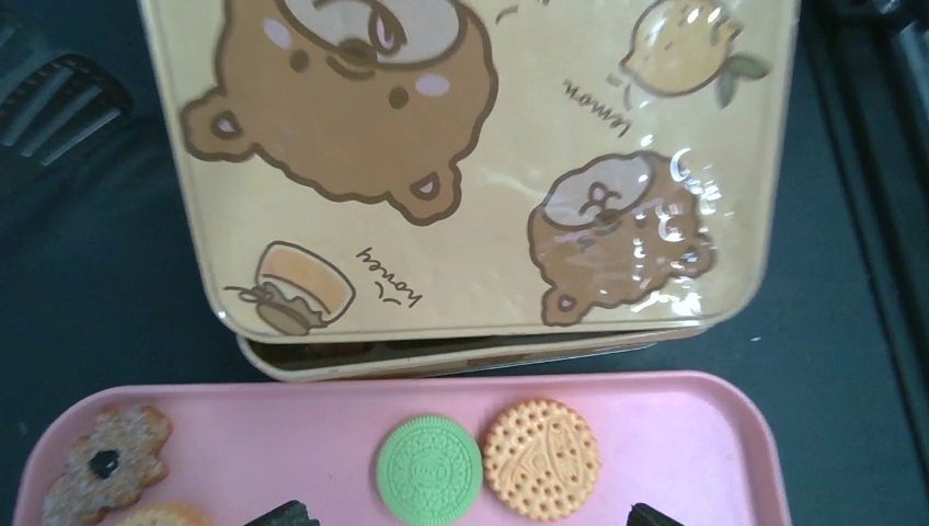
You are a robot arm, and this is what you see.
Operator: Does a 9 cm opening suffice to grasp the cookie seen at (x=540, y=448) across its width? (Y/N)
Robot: Y.
